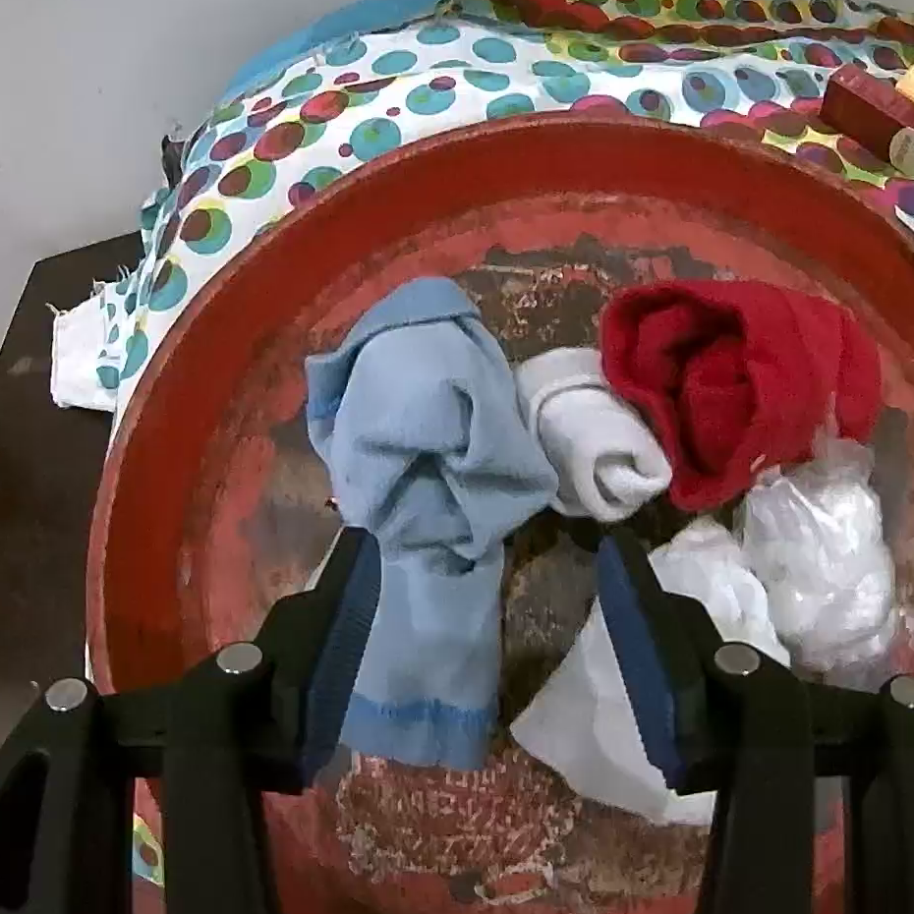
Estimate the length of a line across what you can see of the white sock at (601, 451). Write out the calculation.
True size ≈ 5.2 cm
Opposite edges: (559, 347), (628, 517)
Size in the image = √((628 − 559)² + (517 − 347)²) = 183 px
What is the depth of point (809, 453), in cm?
14.9
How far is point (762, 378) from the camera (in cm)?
12.9
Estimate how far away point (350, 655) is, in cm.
9.2
